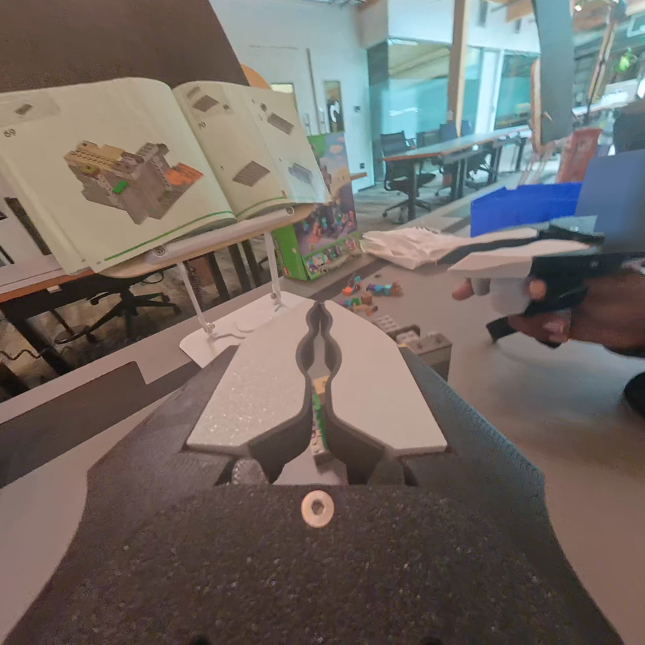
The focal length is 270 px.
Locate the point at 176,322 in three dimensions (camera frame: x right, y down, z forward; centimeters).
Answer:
(-112.9, -0.1, 209.7)

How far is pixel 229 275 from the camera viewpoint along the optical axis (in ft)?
9.048

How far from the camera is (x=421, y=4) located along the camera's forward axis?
477.0 cm

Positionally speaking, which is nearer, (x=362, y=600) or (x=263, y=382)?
(x=362, y=600)

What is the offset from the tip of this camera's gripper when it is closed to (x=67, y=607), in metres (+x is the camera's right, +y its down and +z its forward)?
(-0.036, 0.050, -0.105)

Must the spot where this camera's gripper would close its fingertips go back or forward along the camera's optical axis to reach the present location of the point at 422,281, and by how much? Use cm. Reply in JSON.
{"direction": "forward", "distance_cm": 37.8}

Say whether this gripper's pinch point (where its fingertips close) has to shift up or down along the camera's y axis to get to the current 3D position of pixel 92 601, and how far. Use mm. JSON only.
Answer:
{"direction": "down", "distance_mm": 49}

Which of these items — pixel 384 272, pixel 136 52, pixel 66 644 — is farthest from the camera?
pixel 384 272

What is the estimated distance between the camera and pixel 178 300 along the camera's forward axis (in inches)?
97.04

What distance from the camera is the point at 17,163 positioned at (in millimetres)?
262

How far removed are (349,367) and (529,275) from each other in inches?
7.77

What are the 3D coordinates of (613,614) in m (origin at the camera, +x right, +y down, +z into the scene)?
(0.160, 0.161, 0.149)

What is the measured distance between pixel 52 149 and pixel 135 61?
0.154 meters

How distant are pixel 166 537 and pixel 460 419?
0.224 ft

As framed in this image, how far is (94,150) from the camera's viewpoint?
0.937 ft

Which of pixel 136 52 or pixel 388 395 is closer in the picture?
pixel 388 395

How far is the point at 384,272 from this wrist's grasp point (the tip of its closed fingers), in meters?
0.469

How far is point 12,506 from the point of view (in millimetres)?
259

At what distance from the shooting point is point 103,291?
1396mm

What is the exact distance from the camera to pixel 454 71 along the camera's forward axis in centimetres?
424.0

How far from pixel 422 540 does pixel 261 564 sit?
0.087 ft

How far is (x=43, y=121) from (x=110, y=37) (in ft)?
0.457

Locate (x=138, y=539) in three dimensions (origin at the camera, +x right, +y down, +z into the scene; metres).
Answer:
(-0.030, 0.036, 0.045)

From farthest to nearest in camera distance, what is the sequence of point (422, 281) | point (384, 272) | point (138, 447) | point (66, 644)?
point (384, 272) > point (422, 281) > point (138, 447) > point (66, 644)

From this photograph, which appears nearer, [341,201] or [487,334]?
[487,334]

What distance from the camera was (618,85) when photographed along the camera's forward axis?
416.8 centimetres

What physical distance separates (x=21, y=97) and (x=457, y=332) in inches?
21.52
